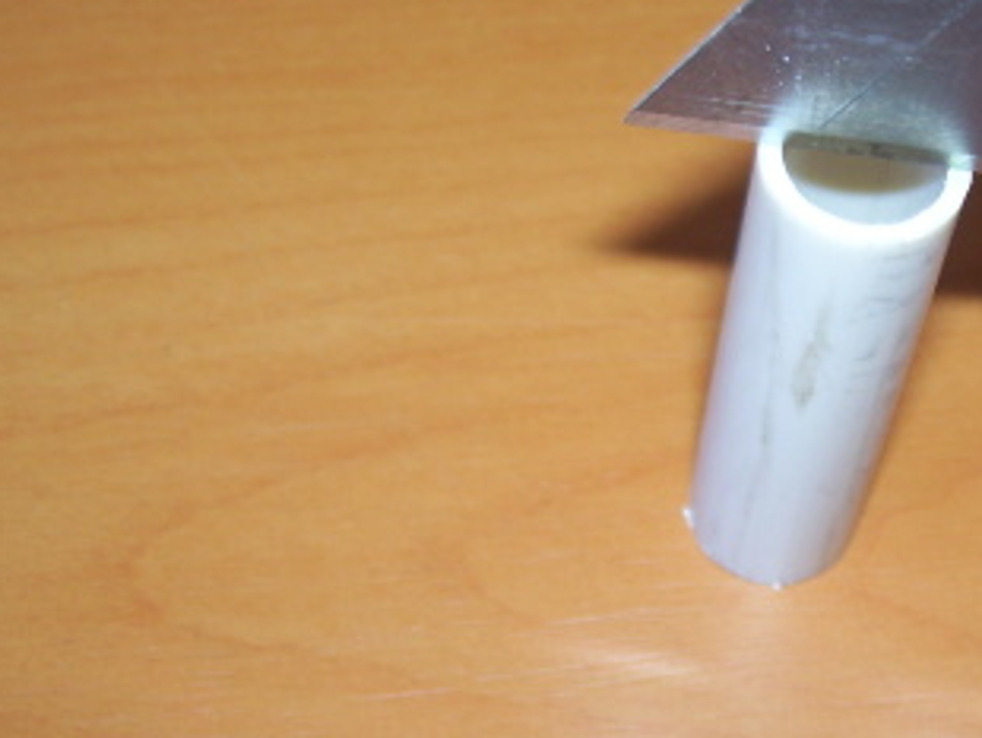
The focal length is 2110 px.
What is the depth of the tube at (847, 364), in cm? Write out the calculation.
Edge pixels: (866, 155), (778, 589)
True span ≈ 2.9 cm
Span in the image = √((866 − 778)² + (589 − 155)²) = 443 px
Depth = focal length × true span / span in the image = 2110 × 2.9 / 443 = 13.8 cm
